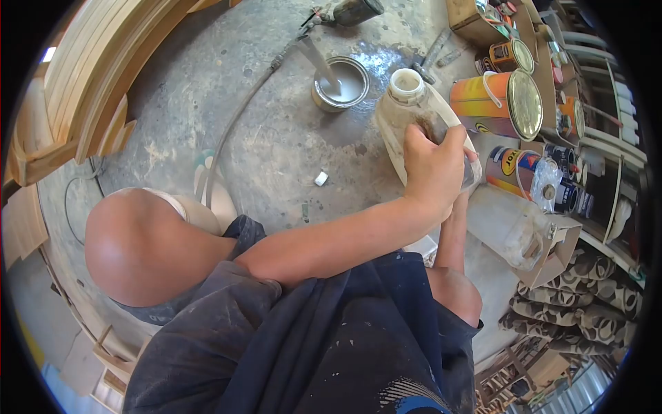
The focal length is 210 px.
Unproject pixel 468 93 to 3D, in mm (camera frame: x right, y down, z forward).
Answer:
(371, -329, 402)

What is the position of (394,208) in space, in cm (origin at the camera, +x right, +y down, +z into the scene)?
(6.1, -0.8, 19.1)

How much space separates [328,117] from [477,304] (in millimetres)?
494

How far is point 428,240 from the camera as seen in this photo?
58.7 cm

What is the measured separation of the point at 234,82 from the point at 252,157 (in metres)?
0.21

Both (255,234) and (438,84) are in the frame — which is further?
(438,84)

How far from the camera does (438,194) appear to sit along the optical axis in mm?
175

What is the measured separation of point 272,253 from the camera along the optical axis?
22.8 cm

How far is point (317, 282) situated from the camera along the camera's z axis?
230 millimetres

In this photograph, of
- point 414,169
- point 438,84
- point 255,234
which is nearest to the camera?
point 414,169

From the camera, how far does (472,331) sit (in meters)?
0.19

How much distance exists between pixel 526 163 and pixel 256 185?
2.590 ft

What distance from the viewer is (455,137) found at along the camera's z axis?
0.17 metres

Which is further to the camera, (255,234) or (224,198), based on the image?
(224,198)

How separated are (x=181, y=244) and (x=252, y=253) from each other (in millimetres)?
92

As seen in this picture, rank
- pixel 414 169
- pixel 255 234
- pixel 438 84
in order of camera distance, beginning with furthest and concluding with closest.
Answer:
pixel 438 84
pixel 255 234
pixel 414 169

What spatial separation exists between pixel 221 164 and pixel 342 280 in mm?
447

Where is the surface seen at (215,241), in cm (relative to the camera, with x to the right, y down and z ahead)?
(-13.7, 3.0, 23.2)

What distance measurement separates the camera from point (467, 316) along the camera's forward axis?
198mm

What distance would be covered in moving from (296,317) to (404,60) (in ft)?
2.05

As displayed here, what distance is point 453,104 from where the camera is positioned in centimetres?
48.1

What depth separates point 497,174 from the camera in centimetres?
53.1

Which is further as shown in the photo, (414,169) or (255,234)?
(255,234)
